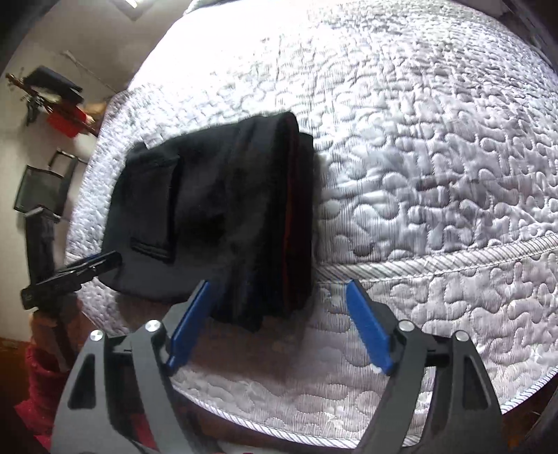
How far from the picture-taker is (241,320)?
5.73 inches

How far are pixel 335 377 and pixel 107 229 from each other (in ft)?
1.095

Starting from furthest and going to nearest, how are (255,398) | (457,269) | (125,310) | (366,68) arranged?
(125,310) > (366,68) > (255,398) > (457,269)

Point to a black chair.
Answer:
[38, 195]

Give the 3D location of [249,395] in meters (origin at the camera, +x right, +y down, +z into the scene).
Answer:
(-0.031, 0.163, 0.162)

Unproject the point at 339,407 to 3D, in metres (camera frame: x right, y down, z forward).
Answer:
(0.051, 0.154, 0.132)

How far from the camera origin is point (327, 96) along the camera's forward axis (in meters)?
0.206

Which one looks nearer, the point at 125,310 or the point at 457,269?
the point at 457,269

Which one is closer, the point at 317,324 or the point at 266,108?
the point at 317,324

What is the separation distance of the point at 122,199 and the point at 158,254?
0.118 meters

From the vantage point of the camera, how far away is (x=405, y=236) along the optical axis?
6.06 inches

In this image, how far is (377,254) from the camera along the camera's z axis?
162 mm

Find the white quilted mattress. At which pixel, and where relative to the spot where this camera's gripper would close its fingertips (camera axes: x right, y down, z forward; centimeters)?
[436,157], offset (14.1, -10.2, 2.0)

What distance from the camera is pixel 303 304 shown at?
170 millimetres

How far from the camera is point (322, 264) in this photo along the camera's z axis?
177 millimetres

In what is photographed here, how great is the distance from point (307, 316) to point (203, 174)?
0.150 meters

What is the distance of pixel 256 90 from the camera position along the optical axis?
0.251m

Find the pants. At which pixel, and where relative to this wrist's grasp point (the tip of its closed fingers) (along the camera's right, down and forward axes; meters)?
(216, 216), offset (-0.052, -0.047, 0.035)

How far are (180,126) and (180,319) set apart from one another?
33.4 centimetres

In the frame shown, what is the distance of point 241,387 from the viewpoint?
0.547ft
